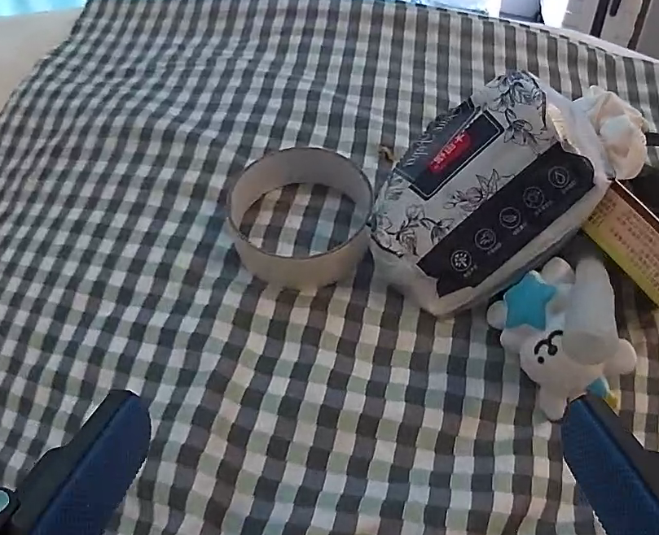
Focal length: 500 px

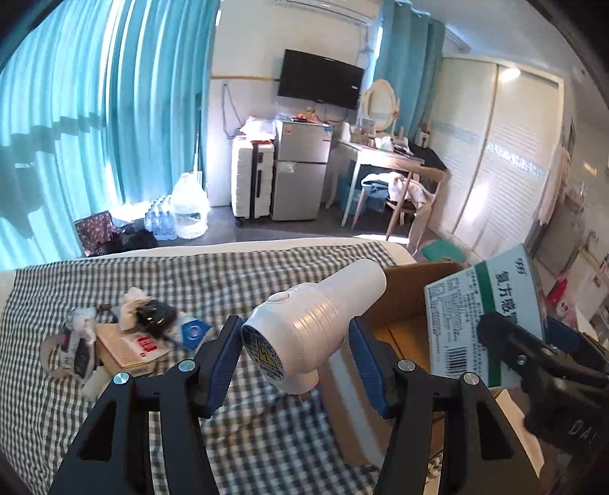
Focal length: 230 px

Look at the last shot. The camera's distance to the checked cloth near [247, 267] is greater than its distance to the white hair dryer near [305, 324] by 364 millimetres.
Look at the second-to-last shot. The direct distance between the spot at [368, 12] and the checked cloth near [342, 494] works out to 358 millimetres.
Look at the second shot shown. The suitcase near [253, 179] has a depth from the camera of 1588 millimetres.
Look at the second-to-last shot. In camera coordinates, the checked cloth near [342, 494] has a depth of 203 millimetres.
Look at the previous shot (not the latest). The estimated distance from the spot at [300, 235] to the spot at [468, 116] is 118 millimetres.
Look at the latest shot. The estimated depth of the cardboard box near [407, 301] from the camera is 374 millimetres.
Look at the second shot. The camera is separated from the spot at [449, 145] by 1803 millimetres.
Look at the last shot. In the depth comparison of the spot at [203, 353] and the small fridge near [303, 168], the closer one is the spot at [203, 353].
